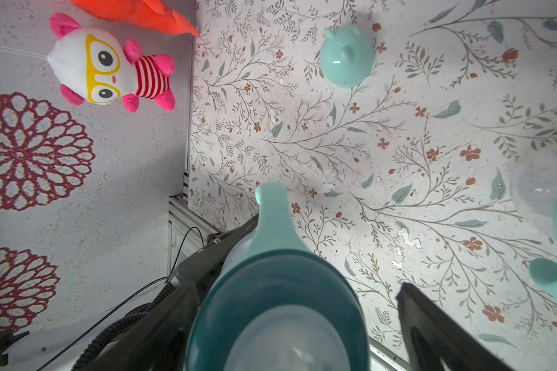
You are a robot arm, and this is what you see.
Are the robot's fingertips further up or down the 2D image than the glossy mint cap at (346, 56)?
Down.
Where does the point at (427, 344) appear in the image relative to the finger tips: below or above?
Below.
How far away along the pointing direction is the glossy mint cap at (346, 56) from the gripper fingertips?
227 mm.
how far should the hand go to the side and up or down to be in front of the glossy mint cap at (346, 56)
56 mm to the right, 89 mm up.
